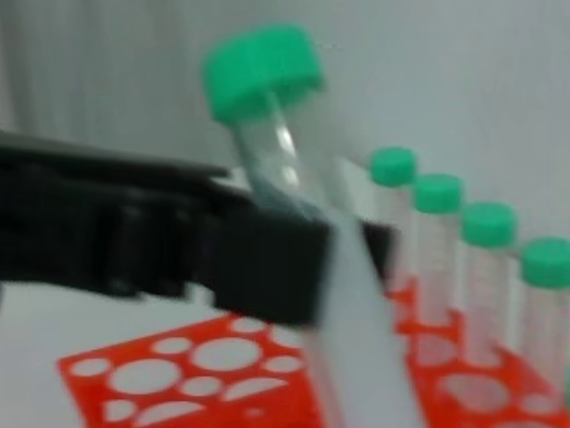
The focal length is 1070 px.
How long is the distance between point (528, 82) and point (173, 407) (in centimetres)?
28.4

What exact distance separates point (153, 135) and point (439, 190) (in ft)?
2.398

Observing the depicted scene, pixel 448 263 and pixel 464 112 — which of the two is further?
pixel 464 112

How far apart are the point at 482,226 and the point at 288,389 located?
0.332 feet

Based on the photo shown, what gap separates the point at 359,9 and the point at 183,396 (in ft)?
1.282

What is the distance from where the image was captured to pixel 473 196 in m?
0.674

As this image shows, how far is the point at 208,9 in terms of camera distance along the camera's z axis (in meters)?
0.942

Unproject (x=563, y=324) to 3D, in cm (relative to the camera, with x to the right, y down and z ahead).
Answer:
(9.8, 3.9, 38.6)

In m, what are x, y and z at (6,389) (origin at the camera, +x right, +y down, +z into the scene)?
(-0.144, 0.091, 0.555)

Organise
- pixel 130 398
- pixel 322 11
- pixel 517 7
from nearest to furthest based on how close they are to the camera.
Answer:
1. pixel 130 398
2. pixel 517 7
3. pixel 322 11

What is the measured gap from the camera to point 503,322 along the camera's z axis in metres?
0.429

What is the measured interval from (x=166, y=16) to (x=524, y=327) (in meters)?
0.706

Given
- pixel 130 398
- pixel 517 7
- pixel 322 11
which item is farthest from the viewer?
pixel 322 11

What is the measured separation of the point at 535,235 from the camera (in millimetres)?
632

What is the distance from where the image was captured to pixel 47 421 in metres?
0.527

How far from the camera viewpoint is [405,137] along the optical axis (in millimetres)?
723

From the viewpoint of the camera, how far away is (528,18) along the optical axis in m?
0.592

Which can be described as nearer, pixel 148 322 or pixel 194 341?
pixel 194 341

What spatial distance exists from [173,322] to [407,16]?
24.6cm

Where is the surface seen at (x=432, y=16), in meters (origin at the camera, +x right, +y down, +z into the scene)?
(0.091, -0.122, 0.665)

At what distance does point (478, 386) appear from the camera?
1.400 ft

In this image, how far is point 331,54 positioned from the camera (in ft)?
2.560
